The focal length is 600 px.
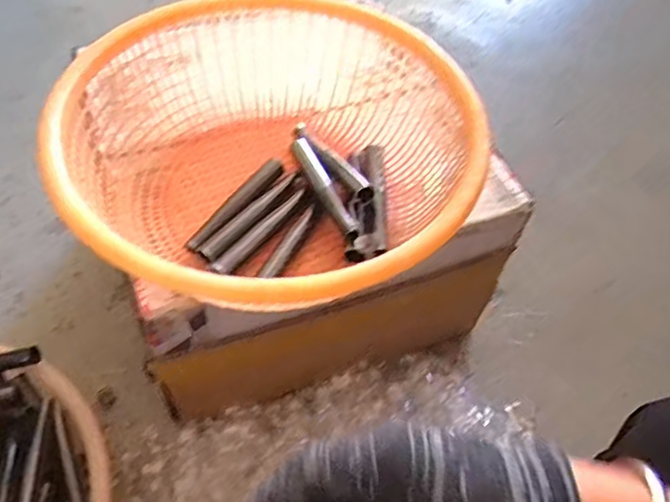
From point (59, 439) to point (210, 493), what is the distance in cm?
18.5

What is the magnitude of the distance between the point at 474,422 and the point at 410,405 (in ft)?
0.272

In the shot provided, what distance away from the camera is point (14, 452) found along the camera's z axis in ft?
2.010

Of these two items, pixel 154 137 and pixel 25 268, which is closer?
pixel 154 137

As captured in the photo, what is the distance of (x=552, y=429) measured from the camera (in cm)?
85.4

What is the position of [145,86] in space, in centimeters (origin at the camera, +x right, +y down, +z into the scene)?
(-21.3, -18.5, 65.9)

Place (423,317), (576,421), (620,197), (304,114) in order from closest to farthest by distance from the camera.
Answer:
(304,114) < (576,421) < (423,317) < (620,197)

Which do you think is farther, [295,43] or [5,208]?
[5,208]

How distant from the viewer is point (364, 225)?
619mm

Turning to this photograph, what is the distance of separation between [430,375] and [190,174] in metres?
0.406

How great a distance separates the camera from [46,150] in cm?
50.4

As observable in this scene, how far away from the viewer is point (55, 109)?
52.7 centimetres

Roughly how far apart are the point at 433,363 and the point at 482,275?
0.201 meters

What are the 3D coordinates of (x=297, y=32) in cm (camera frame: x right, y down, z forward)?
(-4.4, -25.3, 68.6)

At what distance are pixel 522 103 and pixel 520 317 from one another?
0.473m

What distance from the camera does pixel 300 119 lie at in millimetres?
724

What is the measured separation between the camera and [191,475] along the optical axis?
27.95 inches

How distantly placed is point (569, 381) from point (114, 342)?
0.669m

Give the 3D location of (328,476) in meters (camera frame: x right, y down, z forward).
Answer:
(-0.003, 0.097, 0.257)

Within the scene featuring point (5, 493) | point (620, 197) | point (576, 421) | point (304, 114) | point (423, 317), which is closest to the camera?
point (5, 493)

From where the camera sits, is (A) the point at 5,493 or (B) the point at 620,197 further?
(B) the point at 620,197

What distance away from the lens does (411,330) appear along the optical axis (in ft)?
3.719

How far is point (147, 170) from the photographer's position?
66.1cm
